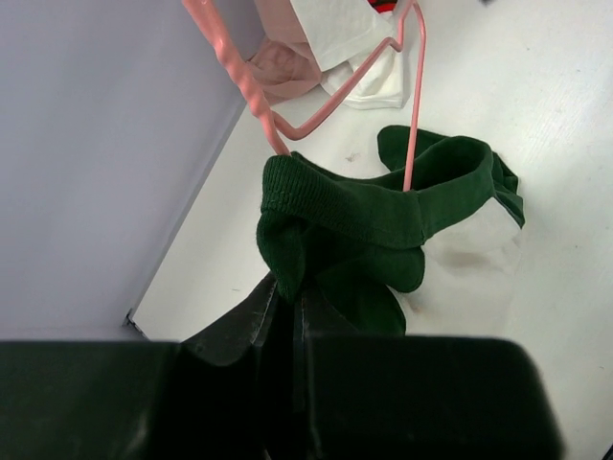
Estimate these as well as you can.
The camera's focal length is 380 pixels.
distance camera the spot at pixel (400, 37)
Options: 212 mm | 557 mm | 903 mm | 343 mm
557 mm
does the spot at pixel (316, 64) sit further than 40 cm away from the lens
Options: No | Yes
Yes
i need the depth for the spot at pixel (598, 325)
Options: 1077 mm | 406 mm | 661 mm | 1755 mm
406 mm
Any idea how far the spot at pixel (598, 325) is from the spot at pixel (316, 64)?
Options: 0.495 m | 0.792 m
0.495 m
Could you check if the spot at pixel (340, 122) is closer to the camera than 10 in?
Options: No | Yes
No
